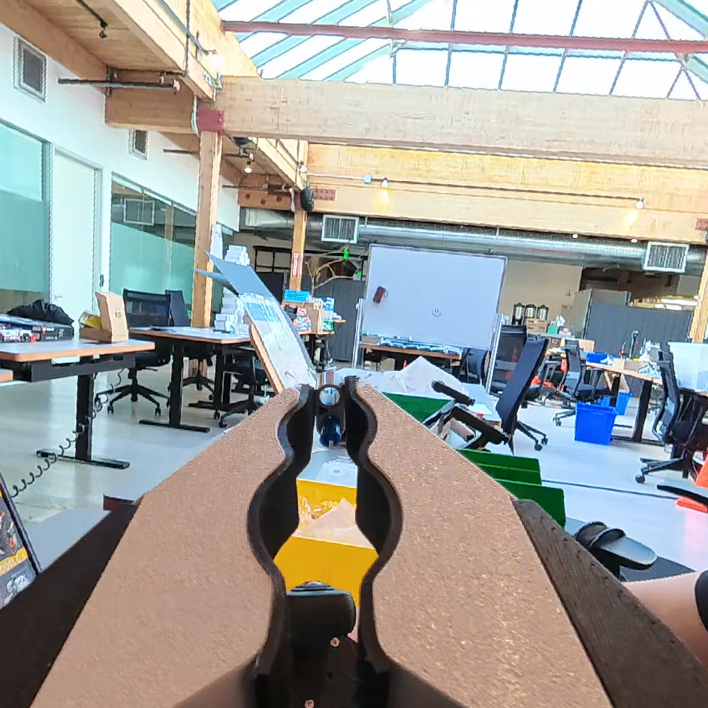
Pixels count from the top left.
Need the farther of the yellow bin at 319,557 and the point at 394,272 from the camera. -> My answer is the point at 394,272.
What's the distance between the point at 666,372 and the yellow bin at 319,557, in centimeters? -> Roughly 461.9 centimeters.
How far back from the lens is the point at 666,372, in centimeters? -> Estimated at 457.0 centimeters.
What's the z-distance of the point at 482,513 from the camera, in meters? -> 0.091 meters from the camera.
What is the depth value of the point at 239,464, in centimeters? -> The point at 239,464 sits about 10.2 centimeters away.
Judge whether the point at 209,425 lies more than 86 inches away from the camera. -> Yes
